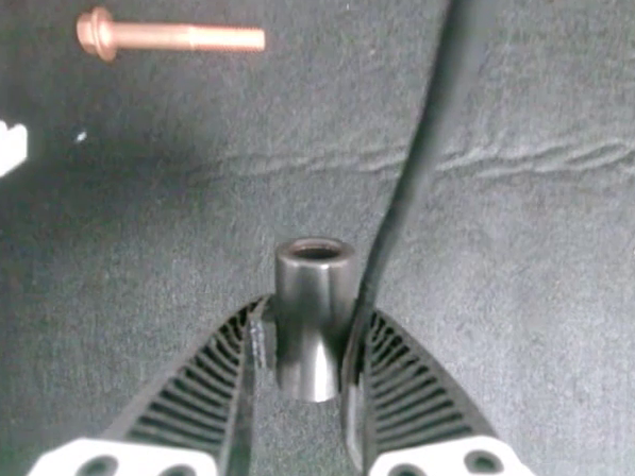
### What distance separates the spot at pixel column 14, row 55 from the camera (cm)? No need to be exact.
23 cm

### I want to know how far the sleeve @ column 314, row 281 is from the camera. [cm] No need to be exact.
11 cm

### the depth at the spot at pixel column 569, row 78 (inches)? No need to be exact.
9 in

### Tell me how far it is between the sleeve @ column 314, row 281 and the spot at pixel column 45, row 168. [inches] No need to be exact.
7 in

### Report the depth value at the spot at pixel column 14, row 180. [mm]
233 mm

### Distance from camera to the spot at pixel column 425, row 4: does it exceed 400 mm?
No

